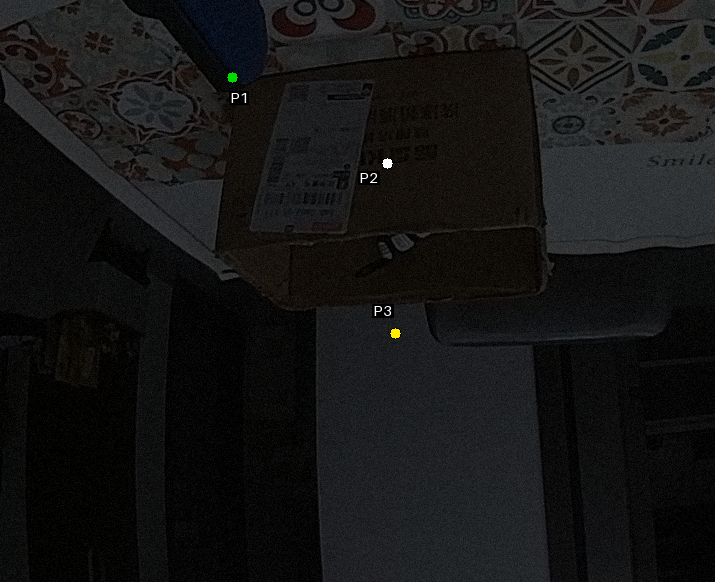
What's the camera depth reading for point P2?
The camera is 0.44 meters from point P2.
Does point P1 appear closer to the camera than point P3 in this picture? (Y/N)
Y
